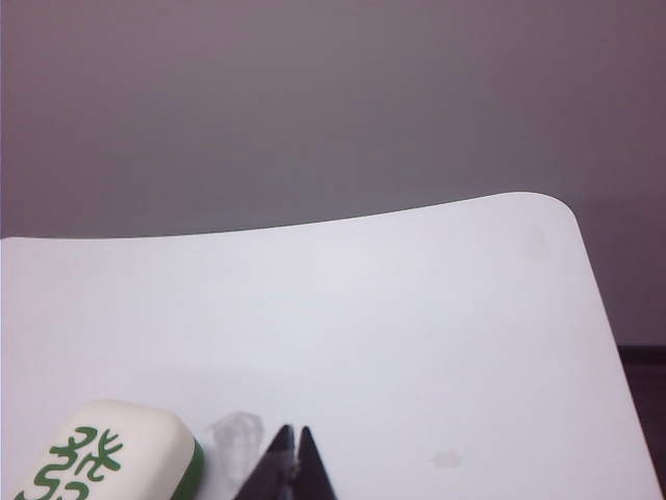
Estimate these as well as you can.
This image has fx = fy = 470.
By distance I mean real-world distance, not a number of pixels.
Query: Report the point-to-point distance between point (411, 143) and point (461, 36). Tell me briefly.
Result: Around 17.4 centimetres, point to point.
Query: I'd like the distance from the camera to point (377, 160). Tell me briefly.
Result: 79.3 centimetres, roughly.
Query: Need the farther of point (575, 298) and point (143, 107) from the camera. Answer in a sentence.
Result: It would be point (143, 107).
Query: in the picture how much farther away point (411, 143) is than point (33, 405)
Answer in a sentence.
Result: It's 36.9 centimetres farther away.
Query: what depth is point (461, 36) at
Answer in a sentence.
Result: Its depth is about 63.2 centimetres.
